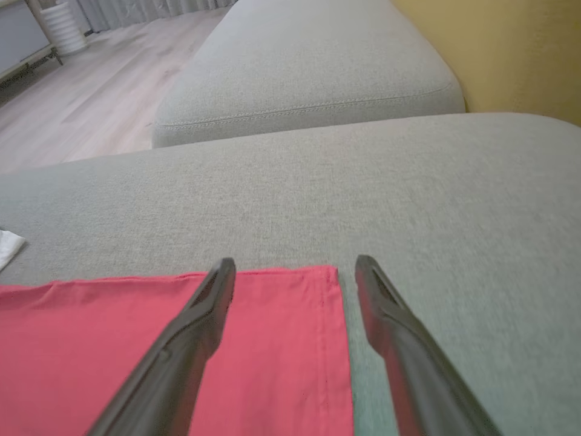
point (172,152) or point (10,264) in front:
point (10,264)
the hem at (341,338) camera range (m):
0.16
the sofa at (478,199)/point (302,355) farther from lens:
sofa at (478,199)
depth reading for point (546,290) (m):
0.17
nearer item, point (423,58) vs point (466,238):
point (466,238)
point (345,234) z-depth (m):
0.22
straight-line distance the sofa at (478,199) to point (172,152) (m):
0.33
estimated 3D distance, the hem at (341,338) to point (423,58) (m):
0.55
